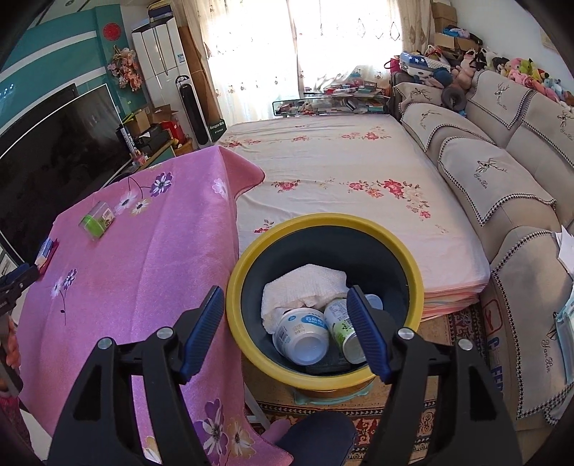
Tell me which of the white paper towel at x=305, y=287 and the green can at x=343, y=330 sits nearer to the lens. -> green can
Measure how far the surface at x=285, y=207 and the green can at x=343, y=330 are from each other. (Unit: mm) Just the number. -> 874
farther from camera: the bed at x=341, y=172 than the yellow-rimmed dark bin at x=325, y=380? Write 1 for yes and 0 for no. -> 1
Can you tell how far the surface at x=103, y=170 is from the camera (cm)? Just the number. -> 131.7
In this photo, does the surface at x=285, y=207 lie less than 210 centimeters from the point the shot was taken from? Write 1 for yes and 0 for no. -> 1
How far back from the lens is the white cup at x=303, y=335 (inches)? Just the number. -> 10.5
